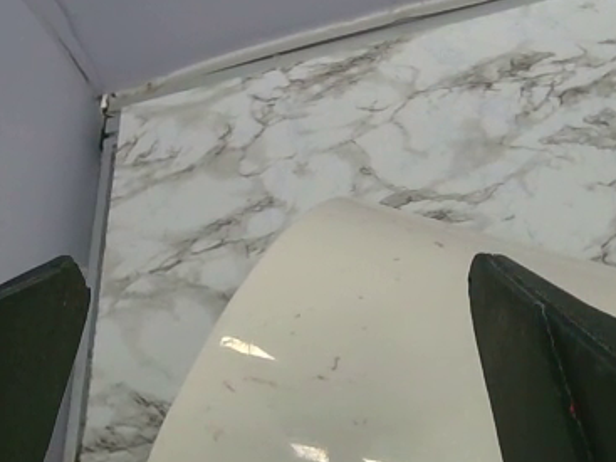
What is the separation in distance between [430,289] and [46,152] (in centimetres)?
47.9

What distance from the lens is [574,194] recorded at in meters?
0.510

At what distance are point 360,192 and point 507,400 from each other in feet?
1.452

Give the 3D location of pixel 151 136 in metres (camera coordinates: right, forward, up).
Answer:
(-0.160, 0.668, 0.096)

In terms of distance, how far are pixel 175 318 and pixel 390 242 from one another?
1.075 feet

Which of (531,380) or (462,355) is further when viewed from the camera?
(462,355)

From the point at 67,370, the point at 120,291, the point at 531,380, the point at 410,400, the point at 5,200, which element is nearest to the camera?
the point at 531,380

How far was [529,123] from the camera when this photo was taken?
55.4 cm

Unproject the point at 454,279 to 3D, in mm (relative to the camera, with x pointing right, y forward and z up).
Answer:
(54, 245, -18)

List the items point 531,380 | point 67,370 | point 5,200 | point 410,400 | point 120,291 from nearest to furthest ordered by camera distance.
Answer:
point 531,380 < point 67,370 < point 410,400 < point 5,200 < point 120,291

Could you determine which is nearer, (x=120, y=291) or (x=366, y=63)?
(x=120, y=291)

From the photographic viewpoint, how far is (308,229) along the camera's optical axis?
0.273 m

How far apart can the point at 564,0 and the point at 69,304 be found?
1.993 feet

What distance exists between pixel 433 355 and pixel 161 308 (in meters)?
0.372

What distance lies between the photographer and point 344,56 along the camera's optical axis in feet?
2.145

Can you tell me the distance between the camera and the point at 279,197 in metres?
0.584

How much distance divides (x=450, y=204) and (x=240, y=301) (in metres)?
0.322

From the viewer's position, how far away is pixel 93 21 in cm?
66.3

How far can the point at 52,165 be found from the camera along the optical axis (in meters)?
0.620

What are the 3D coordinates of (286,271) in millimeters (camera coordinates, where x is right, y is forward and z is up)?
(-8, 256, -15)

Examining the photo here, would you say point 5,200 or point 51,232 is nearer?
point 5,200

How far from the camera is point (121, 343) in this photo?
1.811 feet

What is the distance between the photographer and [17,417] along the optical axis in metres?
0.116
